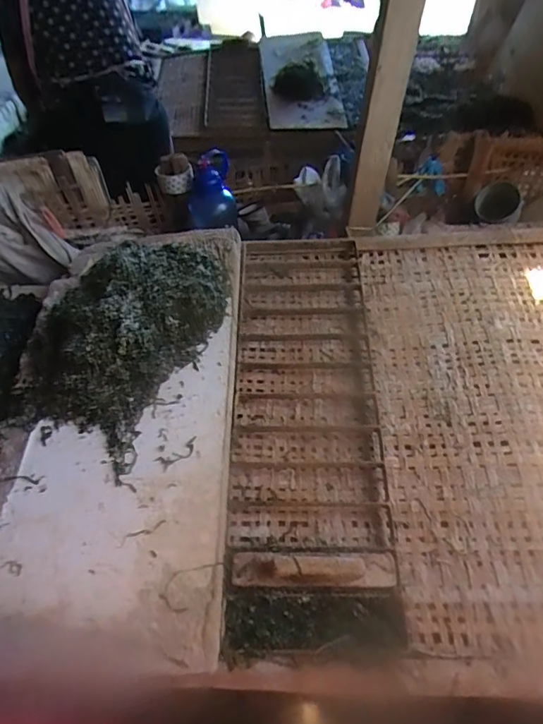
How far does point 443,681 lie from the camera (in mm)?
554

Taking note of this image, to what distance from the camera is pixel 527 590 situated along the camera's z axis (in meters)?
0.612

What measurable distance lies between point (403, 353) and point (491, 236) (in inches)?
13.91

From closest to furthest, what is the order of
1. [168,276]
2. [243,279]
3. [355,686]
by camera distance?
[355,686] → [168,276] → [243,279]

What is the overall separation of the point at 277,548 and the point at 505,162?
1093 millimetres

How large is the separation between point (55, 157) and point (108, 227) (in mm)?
209

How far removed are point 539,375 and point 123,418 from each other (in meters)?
0.676

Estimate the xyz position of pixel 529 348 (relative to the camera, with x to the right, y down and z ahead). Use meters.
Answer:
(0.446, -0.024, 0.804)

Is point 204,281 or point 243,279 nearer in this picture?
point 204,281

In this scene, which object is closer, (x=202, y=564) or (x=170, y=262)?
(x=202, y=564)

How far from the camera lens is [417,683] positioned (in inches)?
21.83

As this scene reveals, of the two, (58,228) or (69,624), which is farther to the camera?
(58,228)

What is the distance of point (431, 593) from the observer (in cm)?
61.8

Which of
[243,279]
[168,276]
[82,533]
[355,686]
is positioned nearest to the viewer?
[355,686]

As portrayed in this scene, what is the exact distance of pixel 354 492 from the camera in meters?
0.702

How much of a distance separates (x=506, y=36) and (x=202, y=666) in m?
2.701

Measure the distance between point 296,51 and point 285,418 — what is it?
185.2 cm

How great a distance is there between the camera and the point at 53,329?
2.520ft

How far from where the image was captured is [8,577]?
59.9 centimetres

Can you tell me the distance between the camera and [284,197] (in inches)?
47.06

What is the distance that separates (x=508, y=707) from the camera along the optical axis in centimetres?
118.7

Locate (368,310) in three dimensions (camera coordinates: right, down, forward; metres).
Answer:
(0.184, -0.097, 0.887)

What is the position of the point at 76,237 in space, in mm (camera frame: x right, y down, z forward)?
(-445, -284, 1063)
